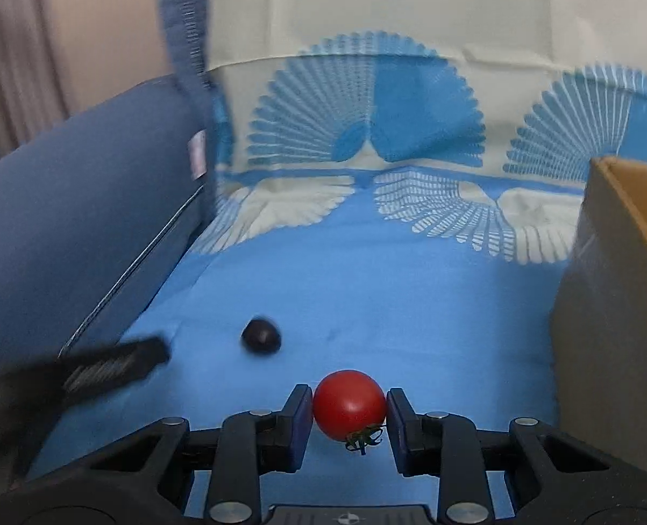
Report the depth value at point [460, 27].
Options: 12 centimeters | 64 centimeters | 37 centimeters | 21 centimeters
37 centimeters
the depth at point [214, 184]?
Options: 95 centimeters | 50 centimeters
50 centimeters
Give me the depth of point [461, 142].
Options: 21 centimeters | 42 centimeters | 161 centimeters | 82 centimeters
42 centimeters
